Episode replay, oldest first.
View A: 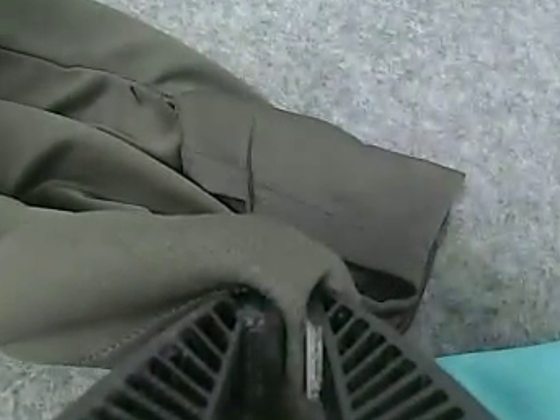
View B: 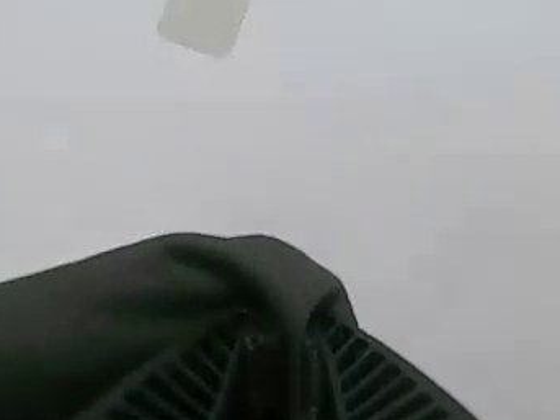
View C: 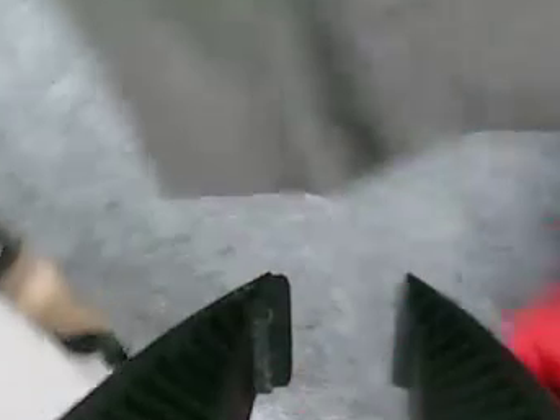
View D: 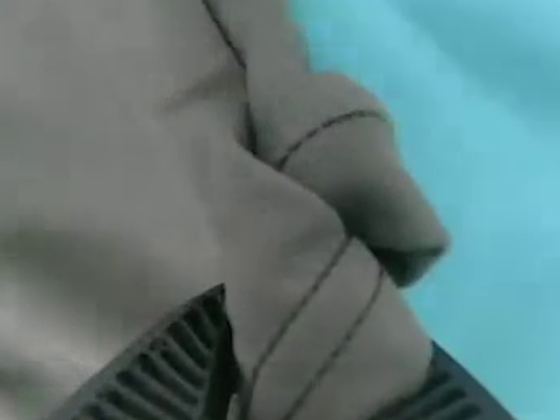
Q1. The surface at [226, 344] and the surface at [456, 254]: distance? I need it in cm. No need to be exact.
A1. 8

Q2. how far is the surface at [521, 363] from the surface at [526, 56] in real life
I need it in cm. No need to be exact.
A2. 7

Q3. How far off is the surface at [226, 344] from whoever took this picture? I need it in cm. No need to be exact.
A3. 12

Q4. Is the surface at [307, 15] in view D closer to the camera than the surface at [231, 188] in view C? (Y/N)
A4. Y

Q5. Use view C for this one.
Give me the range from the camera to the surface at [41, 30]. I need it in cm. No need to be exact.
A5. 19

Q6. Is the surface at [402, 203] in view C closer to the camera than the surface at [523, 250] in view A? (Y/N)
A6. Y

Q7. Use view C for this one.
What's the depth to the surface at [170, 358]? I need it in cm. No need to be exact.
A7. 11

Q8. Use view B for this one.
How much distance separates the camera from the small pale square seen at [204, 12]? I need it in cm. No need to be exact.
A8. 55

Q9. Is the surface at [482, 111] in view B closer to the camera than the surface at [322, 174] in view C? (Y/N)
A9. N

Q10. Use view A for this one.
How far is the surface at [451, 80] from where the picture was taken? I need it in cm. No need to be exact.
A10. 37

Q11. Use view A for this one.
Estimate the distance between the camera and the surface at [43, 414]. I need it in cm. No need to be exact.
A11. 29

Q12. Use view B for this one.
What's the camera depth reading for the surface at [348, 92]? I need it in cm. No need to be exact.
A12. 58

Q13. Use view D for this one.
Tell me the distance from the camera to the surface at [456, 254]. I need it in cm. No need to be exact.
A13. 17

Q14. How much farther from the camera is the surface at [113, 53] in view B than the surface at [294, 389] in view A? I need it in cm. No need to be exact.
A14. 42

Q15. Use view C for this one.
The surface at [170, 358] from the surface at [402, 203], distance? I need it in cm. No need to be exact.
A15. 10

